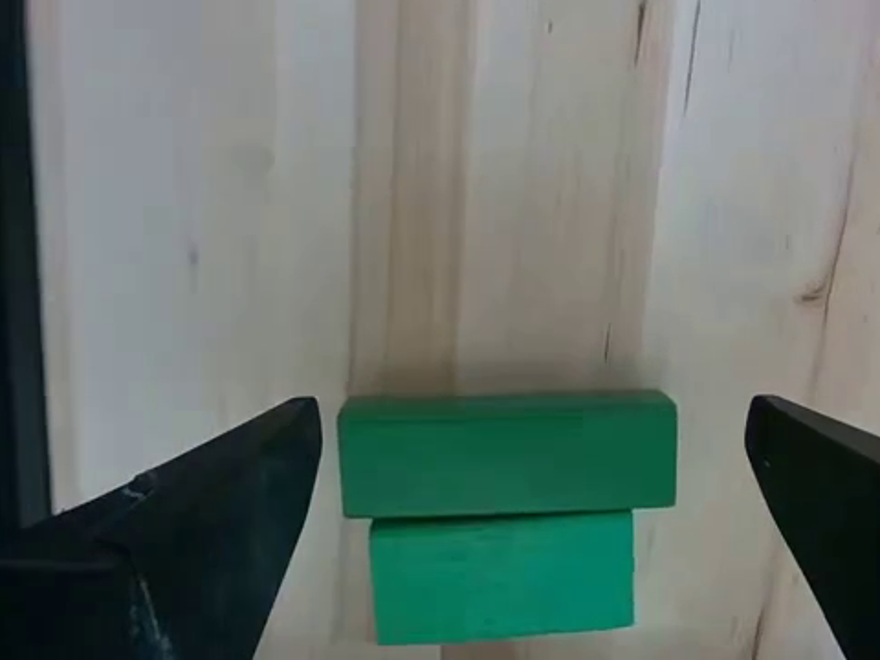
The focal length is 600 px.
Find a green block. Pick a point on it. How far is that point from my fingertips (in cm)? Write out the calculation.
Where the fingertips would meet: pixel (549, 428), depth: about 10.9 cm
Green block: pixel (481, 578), depth: about 13.5 cm
Forward = object depth - fingertip depth = 13.5 - 10.9 = 2.6 cm
Right of the fingertips: about -1.3 cm
Down from the fingertips: about 3.9 cm
Straight-line distance = sqrt(forward^2 + right^2 + down^2) = sqrt(2.6^2 + (-1.3)^2 + 3.9^2) = 4.9 cm
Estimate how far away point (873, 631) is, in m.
0.08
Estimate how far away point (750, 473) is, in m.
0.15
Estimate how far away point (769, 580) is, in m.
0.15
